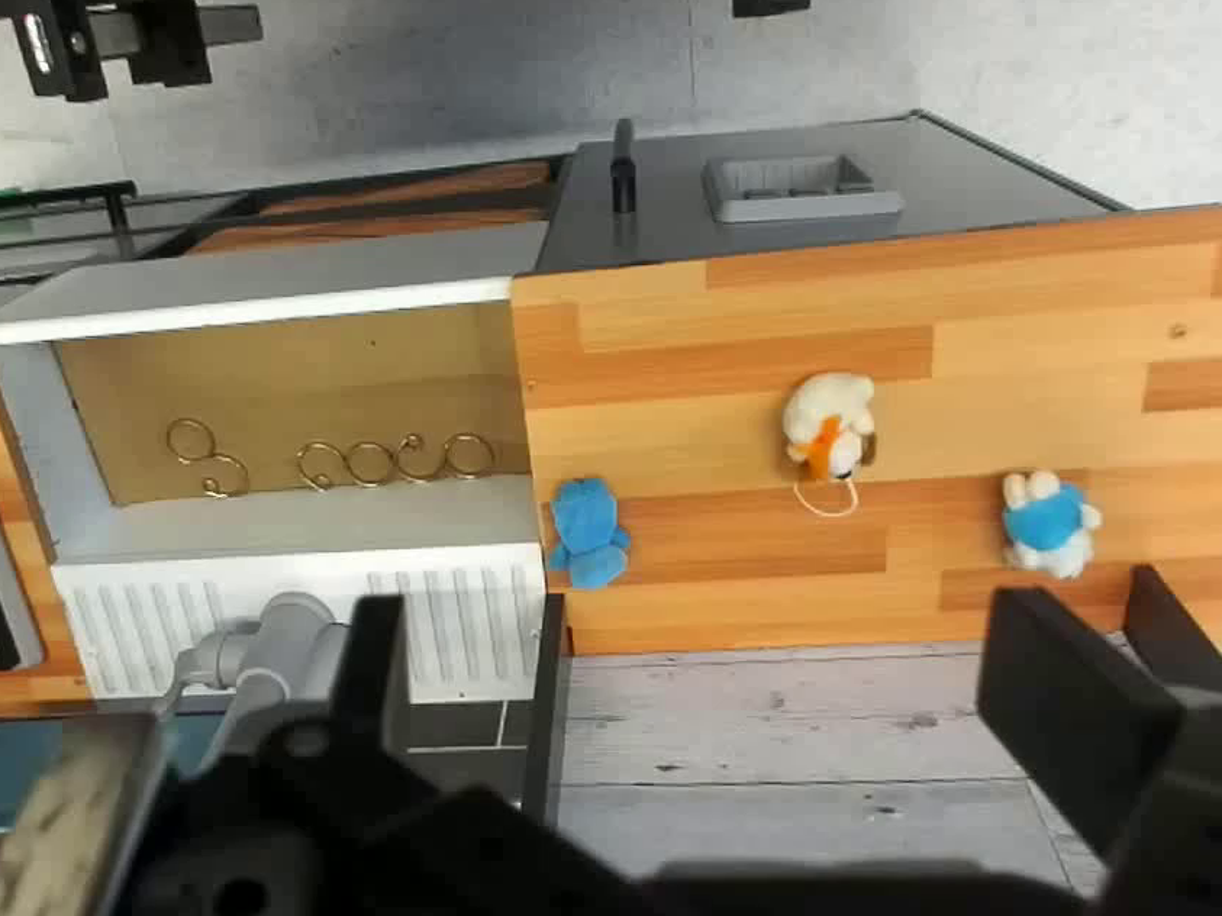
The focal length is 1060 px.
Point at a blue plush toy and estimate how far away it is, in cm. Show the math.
Pixel: (593, 544)
Endpoints: (588, 589), (591, 479)
Size in the image = sqrt((591 - 588)**2 + (589 - 479)**2) = 110 px
True size ~ 6.6 cm
Distance = focal length * true size / size in the image = 1060 * 6.6 / 110 = 63.6 cm
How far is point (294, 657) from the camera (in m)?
0.656
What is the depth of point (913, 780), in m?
0.557
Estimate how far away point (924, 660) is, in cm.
65.3
